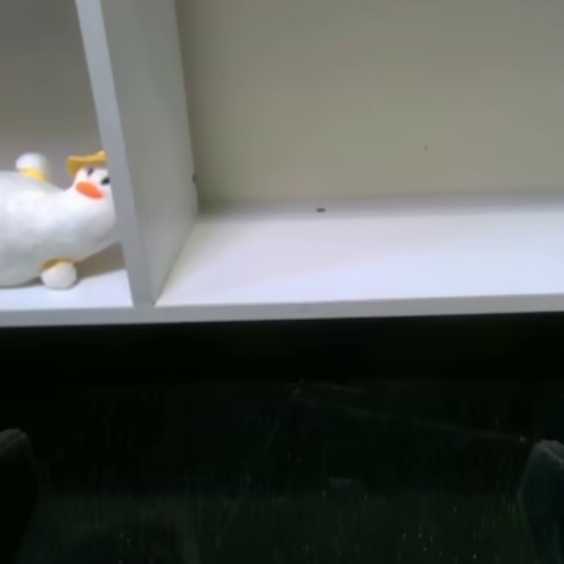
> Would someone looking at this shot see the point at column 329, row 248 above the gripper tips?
Yes.
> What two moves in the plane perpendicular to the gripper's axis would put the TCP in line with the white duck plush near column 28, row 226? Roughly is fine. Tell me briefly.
Move the gripper 16 centimeters left and 5 centimeters down.
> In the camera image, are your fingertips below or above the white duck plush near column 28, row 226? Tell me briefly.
The fingertips appear below the white duck plush near column 28, row 226 in the camera image.
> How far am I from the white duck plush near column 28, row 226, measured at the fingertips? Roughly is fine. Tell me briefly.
Roughly 28 centimeters.
